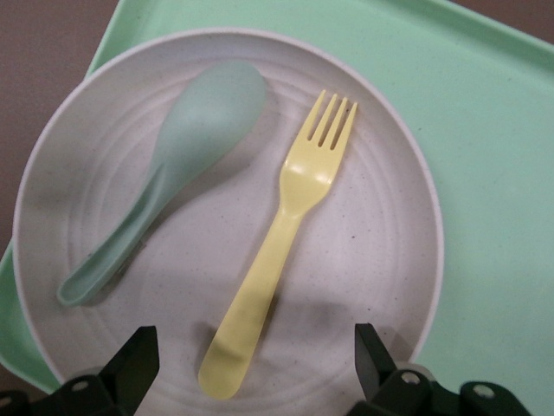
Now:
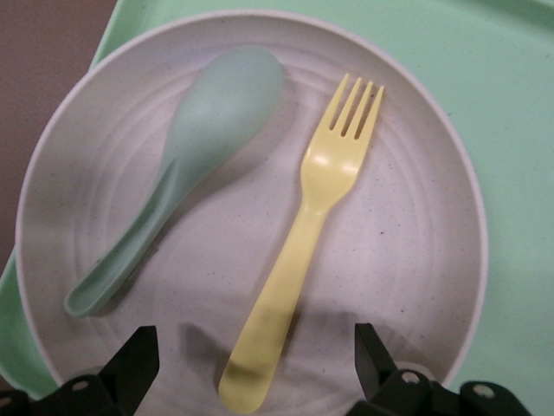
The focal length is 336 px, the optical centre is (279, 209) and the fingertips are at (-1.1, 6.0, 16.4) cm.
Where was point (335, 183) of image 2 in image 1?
[311, 190]
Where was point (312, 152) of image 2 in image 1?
[290, 160]
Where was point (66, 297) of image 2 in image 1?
[59, 288]
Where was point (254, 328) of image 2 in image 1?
[232, 322]
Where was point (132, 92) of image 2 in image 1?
[125, 98]
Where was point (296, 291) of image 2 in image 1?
[272, 289]
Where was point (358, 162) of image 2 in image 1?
[333, 171]
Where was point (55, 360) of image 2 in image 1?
[48, 346]
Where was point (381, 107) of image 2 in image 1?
[355, 121]
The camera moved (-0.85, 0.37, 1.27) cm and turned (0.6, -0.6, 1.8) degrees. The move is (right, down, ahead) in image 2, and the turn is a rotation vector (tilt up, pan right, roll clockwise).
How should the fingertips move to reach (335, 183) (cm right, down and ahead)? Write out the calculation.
Match in image 1: (311, 190)
Lens distortion: small
With the camera's turn undone = (311, 190) rotated by (-0.6, 0.6, -1.8) degrees = (314, 192)
Disparity in x = 314 - 335 = -21 px
Pixels from centre = 314 - 279 = 35 px
Depth = (focal length * move right - pixels from centre * move ahead) / disparity = (336 * (-0.85) - 35 * 1.27) / (-21) = (-285.6 - 44.45) / (-21) = -330.05 / (-21) = 15.7 cm
Right of the camera = (x - centre x) * depth / focal length = (335 - 279) * 15.7 / 336 = 2.6 cm
Down from the camera = (y - centre y) * depth / focal length = (183 - 209) * 15.7 / 336 = -1.2 cm
From the fingertips = (right, down, depth) - fingertips = (2.6, -1.2, 15.7) - (-1.1, 6.0, 16.4) = (3.7, -7.2, -0.7) cm
If I closed now, would that point be between the fingertips? no
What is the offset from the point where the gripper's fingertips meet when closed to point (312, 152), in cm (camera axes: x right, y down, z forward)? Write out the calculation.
Match in image 1: (290, 160)
Lens distortion: small
With the camera's turn undone = (290, 160) rotated by (-0.6, 0.6, -1.8) degrees = (292, 163)
Disparity in x = 292 - 312 = -20 px
Pixels from centre = 292 - 279 = 13 px
Depth = (focal length * move right - pixels from centre * move ahead) / disparity = (336 * (-0.85) - 13 * 1.27) / (-20) = (-285.6 - 16.51) / (-20) = -302.11 / (-20) = 15.1 cm
Right of the camera = (x - centre x) * depth / focal length = (312 - 279) * 15.1 / 336 = 1.5 cm
Down from the camera = (y - centre y) * depth / focal length = (152 - 209) * 15.1 / 336 = -2.6 cm
From the fingertips = (right, down, depth) - fingertips = (1.5, -2.6, 15.1) - (-1.1, 6.0, 16.4) = (2.6, -8.6, -1.3) cm
If I closed now, would that point be between the fingertips? no
